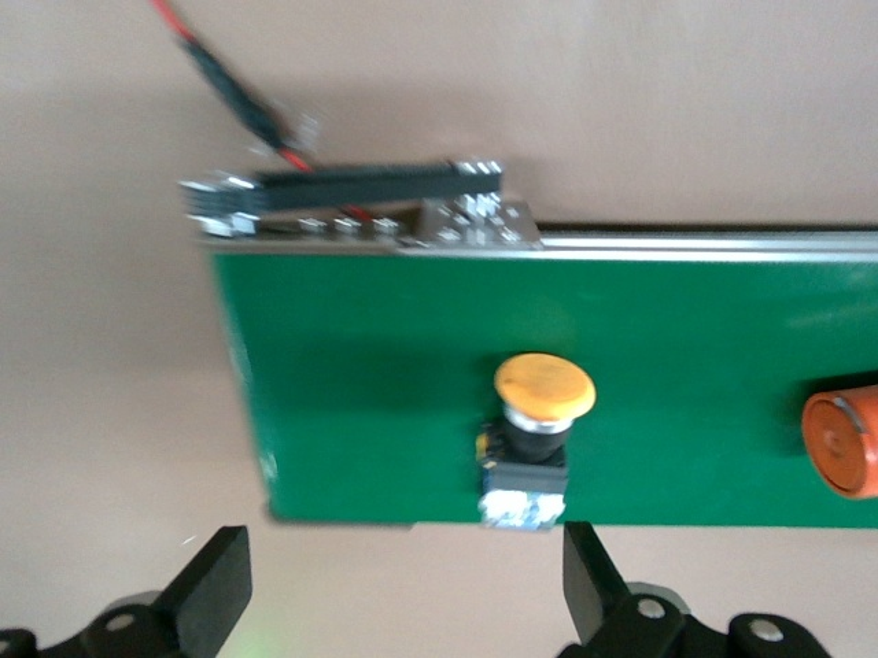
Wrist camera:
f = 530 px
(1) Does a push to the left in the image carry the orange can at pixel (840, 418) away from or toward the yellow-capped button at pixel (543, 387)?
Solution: Toward.
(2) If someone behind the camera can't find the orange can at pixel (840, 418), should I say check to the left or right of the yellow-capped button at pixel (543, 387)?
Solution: Right.
